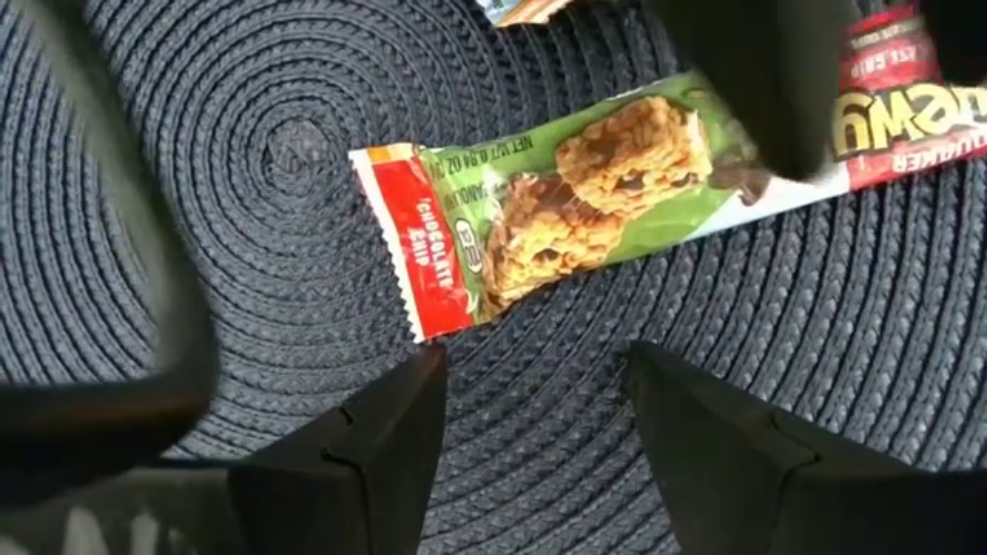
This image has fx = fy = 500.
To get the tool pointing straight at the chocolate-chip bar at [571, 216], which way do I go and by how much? Shift it 5 mm right and 34 mm up.
